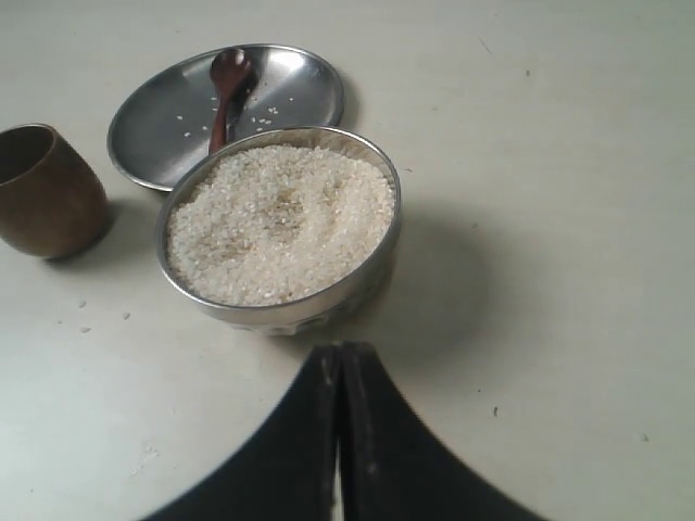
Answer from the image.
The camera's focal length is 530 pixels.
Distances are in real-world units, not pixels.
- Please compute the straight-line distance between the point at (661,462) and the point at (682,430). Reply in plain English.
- My estimate is 19 millimeters.
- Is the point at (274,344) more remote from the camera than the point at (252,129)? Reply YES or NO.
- NO
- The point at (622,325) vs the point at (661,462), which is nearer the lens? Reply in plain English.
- The point at (661,462) is closer.
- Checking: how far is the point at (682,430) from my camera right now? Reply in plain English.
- Around 247 millimeters.
